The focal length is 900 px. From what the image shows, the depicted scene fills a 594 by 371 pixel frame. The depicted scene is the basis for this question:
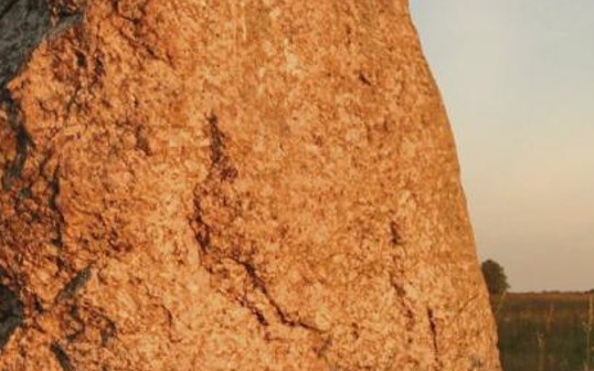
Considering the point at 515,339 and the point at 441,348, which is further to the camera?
the point at 515,339

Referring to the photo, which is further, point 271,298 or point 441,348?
point 441,348

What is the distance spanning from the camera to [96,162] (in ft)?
10.9

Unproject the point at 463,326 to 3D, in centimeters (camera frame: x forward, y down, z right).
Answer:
(440, 68, 80)

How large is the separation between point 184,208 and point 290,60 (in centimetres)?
84

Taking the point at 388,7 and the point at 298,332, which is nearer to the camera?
the point at 298,332

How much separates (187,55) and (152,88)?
194mm

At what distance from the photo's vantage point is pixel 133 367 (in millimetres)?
3295

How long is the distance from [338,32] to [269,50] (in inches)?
18.3

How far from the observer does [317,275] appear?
148 inches

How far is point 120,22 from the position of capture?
3.43m

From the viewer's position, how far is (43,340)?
3299mm

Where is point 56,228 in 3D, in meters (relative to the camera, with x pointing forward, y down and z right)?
(3.29, 0.16, -0.89)

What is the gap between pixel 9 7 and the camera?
3900 millimetres

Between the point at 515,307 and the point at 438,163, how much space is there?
57.9 ft

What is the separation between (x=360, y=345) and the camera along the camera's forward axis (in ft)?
12.7

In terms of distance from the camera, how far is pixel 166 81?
3421mm

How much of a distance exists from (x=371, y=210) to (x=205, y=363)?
3.53 feet

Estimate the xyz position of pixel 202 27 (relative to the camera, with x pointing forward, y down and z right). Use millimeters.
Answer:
(3532, -619, -370)

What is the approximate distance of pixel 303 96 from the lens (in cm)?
385

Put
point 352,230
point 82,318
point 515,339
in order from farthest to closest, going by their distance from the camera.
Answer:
point 515,339
point 352,230
point 82,318

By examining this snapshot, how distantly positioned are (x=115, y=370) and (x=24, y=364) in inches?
13.5

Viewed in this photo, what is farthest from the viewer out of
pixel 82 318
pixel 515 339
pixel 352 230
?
pixel 515 339
